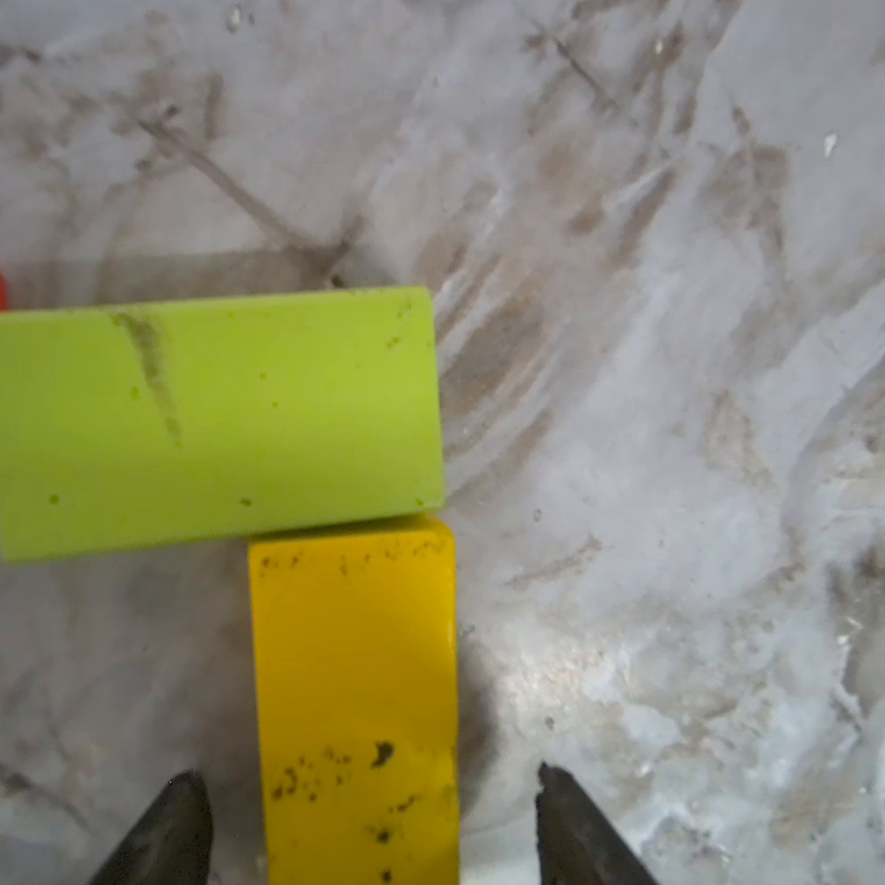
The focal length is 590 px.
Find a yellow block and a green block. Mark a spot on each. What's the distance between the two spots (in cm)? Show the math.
Yellow block: at (351, 592), depth ≈ 8.3 cm
Green block: at (210, 417), depth ≈ 8.0 cm
Gap in the image plane ≈ 3.0 cm
Depth gap = 8.3 - 8.0 = 0.3 cm
Straight-line distance = √(gap in the image plane² + depth gap²) = √(3.0² + 0.3²) = 3.0 cm
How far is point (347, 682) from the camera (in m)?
0.086
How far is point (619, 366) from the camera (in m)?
0.104
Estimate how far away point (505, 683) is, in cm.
10.7
